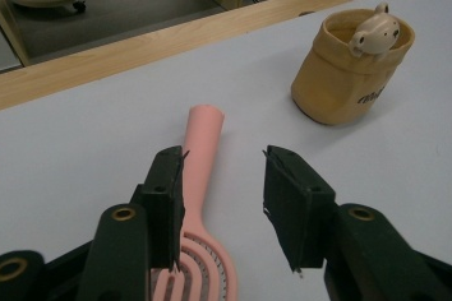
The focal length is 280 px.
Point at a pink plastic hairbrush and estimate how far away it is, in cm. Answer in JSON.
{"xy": [202, 285], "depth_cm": 15.3}
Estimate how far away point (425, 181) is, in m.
0.229
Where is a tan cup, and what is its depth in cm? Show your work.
Pixel: (341, 80)
Edge pixels: (314, 42), (383, 86)
Size in the image = √((383 − 314)² + (86 − 42)²) = 82 px
True size ≈ 7.0 cm
Distance = focal length × true size / size in the image = 280 × 7.0 / 82 = 23.9 cm
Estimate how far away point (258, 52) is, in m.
0.341
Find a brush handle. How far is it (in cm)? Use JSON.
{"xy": [206, 117], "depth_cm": 22.0}
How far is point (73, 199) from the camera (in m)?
0.215
